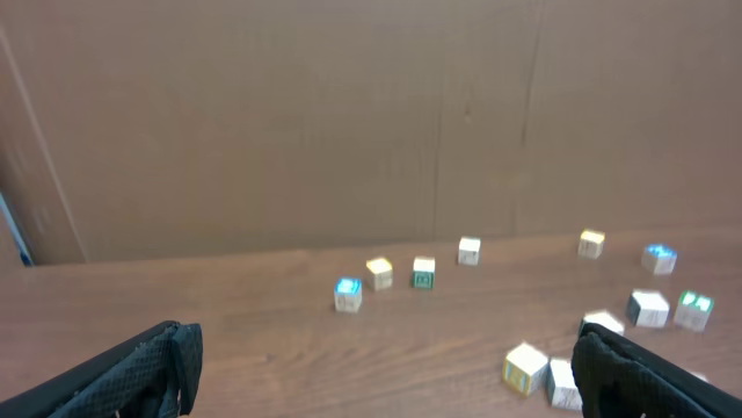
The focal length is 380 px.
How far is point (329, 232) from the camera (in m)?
0.666
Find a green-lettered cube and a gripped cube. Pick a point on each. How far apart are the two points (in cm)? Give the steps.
Green-lettered cube: at (423, 267), depth ≈ 53.6 cm
Gripped cube: at (526, 361), depth ≈ 37.0 cm
Difference across the image ≈ 10.5 cm
Depth difference = 53.6 - 37.0 = 16.6 cm
Distance = √(difference across the image² + depth difference²) = √(10.5² + 16.6²) = 19.6 cm
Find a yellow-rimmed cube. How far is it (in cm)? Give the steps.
Pixel: (379, 266)
Edge pixels: (377, 258), (383, 289)
Apparent size = √((383 - 377)² + (289 - 258)²) = 32 px
Real size ≈ 4.5 cm
Distance from the camera = focal length · real size / apparent size = 380 · 4.5 / 32 = 53.4 cm
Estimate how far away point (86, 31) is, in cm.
52.6
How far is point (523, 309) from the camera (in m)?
0.489
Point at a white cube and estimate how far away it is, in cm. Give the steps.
Pixel: (647, 308)
Edge pixels: (646, 327), (649, 291)
Apparent size = √((649 - 646)² + (327 - 291)²) = 36 px
Real size ≈ 4.4 cm
Distance from the camera = focal length · real size / apparent size = 380 · 4.4 / 36 = 46.4 cm
